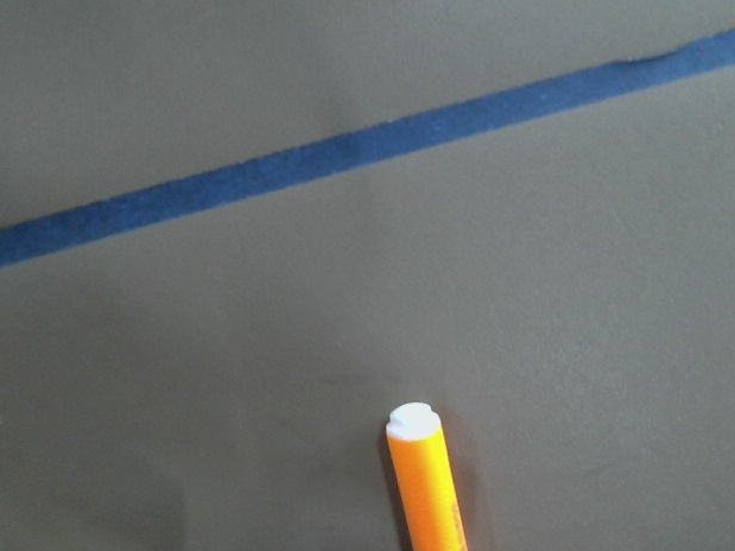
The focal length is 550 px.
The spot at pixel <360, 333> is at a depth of 16.3 centimetres.
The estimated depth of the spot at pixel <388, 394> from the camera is 16.5 centimetres.
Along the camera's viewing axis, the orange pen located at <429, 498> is 15.9 centimetres out.
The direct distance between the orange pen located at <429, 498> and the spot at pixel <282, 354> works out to 5.9 centimetres.
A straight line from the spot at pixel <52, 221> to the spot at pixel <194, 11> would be 7.0 centimetres long.
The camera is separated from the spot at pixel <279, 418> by 16.2 centimetres.
